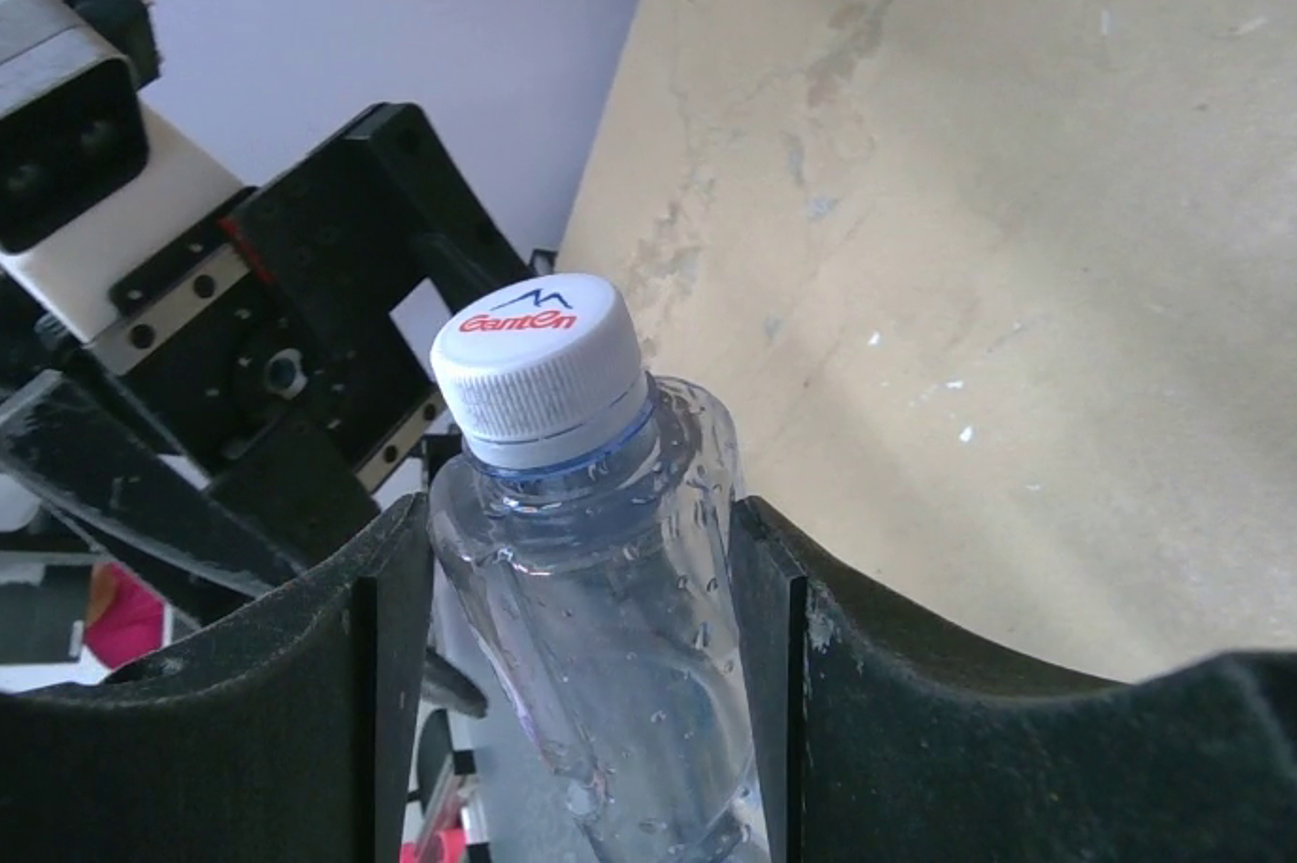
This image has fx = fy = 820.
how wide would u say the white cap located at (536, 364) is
2.9 centimeters

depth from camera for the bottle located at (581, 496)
12.2 centimeters

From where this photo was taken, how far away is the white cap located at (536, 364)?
11.3 centimeters

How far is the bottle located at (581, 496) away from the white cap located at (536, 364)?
2.2 centimeters

